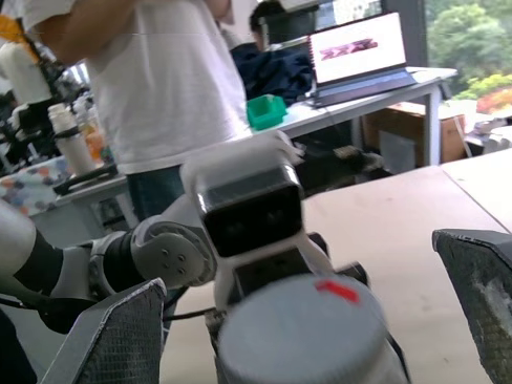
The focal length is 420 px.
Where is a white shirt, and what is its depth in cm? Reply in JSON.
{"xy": [167, 86], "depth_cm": 93.2}
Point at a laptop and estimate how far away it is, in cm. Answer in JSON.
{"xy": [358, 57], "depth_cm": 138.9}
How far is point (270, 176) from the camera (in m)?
0.17
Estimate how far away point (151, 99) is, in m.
0.93
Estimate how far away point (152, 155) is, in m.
0.97
